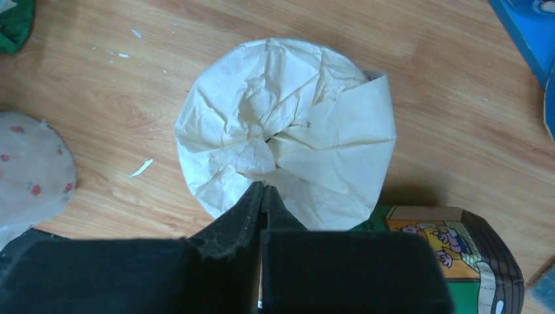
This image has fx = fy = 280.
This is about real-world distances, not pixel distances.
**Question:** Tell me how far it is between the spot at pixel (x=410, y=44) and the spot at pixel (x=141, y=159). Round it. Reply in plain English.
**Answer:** 27 cm or so.

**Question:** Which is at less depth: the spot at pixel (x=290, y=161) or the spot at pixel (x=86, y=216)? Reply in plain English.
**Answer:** The spot at pixel (x=290, y=161), it seems.

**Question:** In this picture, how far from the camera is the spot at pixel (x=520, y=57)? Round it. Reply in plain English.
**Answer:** 23 cm, roughly.

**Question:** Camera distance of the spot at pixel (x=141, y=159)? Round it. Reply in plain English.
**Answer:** Its depth is about 28 cm.

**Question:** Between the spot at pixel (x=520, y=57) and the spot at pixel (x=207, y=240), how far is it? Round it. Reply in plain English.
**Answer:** About 29 cm apart.

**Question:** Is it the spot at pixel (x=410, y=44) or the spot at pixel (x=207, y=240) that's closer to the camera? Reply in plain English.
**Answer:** The spot at pixel (x=207, y=240), I think.

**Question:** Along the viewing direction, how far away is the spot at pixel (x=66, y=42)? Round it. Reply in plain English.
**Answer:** It's about 25 cm away.

